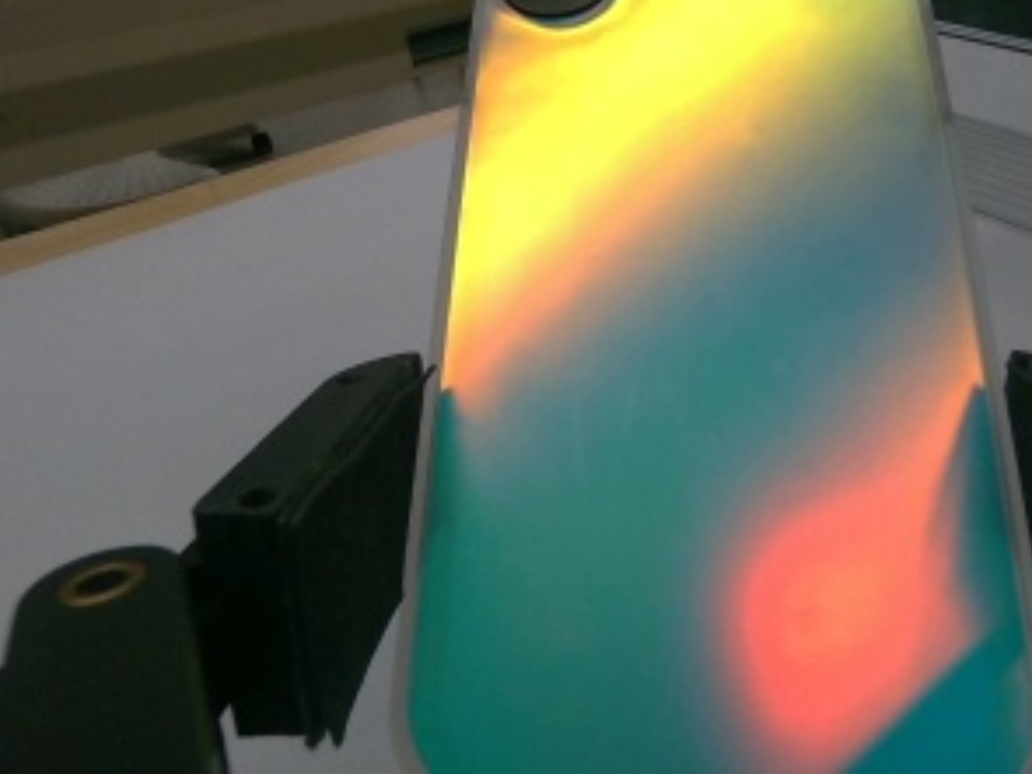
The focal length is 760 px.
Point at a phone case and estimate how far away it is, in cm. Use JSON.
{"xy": [725, 576], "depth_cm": 8.1}
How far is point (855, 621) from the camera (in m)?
0.079
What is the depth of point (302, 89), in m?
1.324
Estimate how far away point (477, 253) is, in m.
0.096
